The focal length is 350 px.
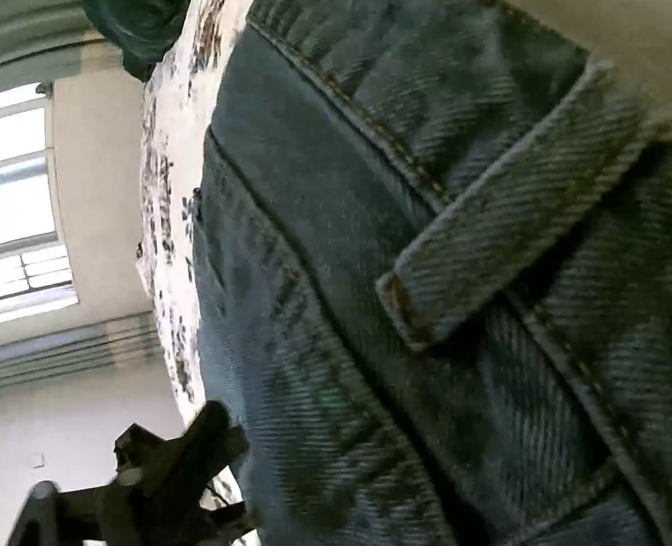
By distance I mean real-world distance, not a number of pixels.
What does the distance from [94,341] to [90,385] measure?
388mm

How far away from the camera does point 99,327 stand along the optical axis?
1.938m

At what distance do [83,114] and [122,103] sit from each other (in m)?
0.207

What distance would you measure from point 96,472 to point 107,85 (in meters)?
2.167

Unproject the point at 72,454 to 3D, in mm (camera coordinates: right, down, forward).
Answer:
(-1728, 1100, 1516)

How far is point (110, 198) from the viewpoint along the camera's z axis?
1.542 m

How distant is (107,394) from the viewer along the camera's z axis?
2002 mm

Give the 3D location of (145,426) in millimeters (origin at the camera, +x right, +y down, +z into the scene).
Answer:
(-1313, 999, 1931)

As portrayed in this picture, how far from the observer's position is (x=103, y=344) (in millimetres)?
1871

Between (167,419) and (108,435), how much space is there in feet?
1.518

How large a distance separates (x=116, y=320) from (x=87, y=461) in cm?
97.2

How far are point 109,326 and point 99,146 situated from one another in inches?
48.14

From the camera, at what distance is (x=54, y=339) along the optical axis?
1766 mm

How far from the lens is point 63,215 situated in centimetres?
143.6

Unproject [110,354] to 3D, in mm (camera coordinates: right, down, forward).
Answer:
(-1506, 496, 1913)

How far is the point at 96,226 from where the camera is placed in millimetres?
1586

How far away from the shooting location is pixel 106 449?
1668 millimetres

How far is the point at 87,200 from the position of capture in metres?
1.473
